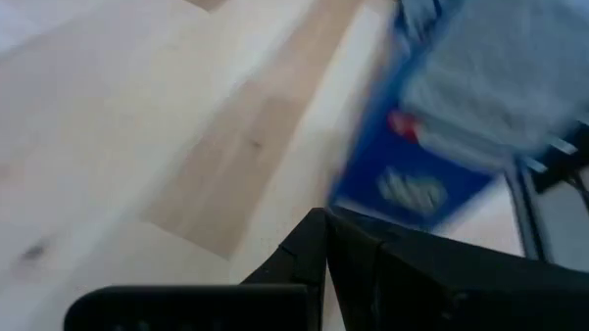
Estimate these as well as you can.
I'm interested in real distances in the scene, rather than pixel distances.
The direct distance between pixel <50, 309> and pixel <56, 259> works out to 1.8cm.
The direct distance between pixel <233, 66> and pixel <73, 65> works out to 9.7cm.
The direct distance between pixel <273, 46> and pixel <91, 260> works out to 20.5cm.
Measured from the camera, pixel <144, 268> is 12.7cm away.
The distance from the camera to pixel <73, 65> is 17.7cm.
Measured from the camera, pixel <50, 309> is 10.8cm away.
